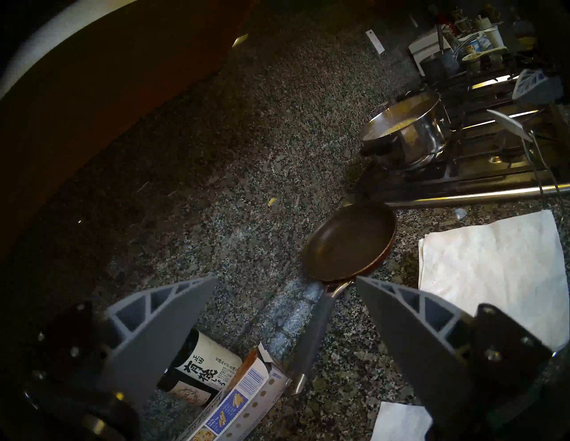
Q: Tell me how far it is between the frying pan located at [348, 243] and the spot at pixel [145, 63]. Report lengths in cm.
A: Somewhere around 45.8 centimeters.
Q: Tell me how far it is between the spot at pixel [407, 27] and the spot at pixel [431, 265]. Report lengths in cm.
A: Somewhere around 156.2 centimeters.
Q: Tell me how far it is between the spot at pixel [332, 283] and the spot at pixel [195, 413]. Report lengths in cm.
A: Somewhere around 36.2 centimeters.
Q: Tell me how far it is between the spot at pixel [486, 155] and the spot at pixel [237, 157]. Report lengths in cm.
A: Somewhere around 49.6 centimeters.
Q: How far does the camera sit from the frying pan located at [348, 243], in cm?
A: I'd say 45.5 centimeters.
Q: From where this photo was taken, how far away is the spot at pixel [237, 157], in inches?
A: 18.6 inches.
